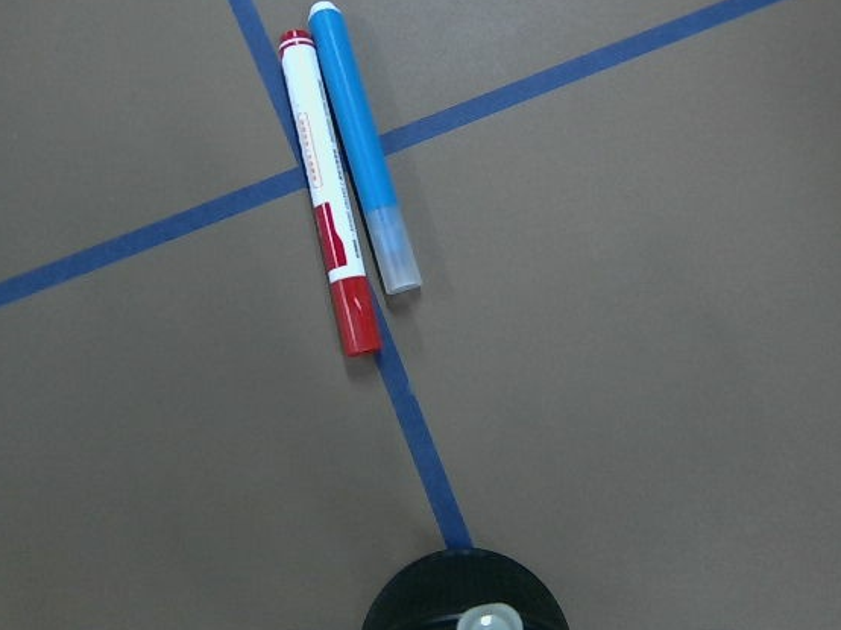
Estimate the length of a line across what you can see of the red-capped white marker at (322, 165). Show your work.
Physical span ≈ 14.2 cm
Opposite edges: (294, 31), (363, 353)
Span in the image = sqrt((363 - 294)^2 + (353 - 31)^2) = 329 px
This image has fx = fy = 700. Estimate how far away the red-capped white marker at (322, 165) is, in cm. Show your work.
Depth = focal length * physical span / span in the image = 700 * 14.2 / 329 = 30.2 cm
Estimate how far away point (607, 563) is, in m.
0.276
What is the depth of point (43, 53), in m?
0.315
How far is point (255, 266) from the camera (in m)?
0.298
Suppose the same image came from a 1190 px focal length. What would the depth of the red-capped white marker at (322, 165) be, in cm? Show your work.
Depth = focal length * physical span / span in the image = 1190 * 14.2 / 329 = 51.4 cm
